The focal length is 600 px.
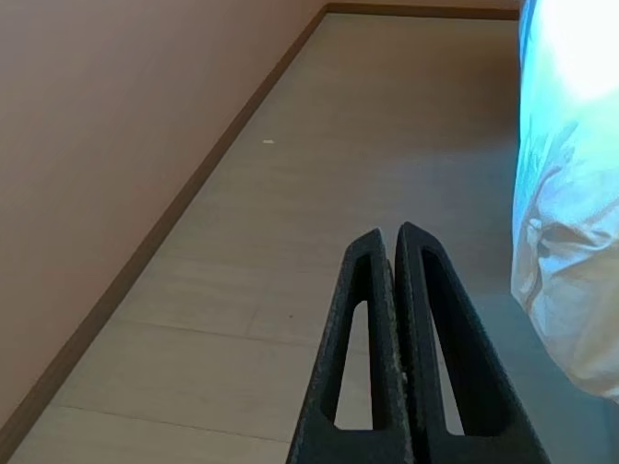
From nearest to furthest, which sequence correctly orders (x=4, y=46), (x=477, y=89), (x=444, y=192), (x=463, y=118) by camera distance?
(x=4, y=46)
(x=444, y=192)
(x=463, y=118)
(x=477, y=89)

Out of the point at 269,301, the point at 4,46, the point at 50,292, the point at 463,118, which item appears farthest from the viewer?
the point at 463,118

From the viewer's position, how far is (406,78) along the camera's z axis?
6.774 ft

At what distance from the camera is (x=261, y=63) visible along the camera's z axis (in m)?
1.884

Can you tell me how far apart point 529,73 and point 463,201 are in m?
0.692

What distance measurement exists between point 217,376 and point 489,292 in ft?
1.755

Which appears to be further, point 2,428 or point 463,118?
point 463,118

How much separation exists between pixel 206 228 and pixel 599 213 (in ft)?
3.314

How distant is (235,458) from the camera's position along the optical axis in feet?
2.838

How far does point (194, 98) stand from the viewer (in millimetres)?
1436

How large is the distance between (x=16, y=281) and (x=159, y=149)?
482mm

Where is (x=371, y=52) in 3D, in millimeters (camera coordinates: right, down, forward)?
(235, -667, 2274)

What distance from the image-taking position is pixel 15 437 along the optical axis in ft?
2.935

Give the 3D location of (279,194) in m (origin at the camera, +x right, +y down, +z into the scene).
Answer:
(-0.068, -0.090, 1.472)

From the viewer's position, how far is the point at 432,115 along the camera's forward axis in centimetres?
181.0

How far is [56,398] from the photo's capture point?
0.970 m

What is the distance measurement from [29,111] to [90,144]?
16.1 cm

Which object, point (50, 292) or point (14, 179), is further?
point (50, 292)

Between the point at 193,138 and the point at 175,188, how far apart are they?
142mm

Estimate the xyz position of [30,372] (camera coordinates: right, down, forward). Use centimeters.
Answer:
(-43.1, 21.9, 93.8)

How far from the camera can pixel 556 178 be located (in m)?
0.498

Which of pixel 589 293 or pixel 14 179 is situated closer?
pixel 589 293

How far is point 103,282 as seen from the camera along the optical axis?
1.122 metres
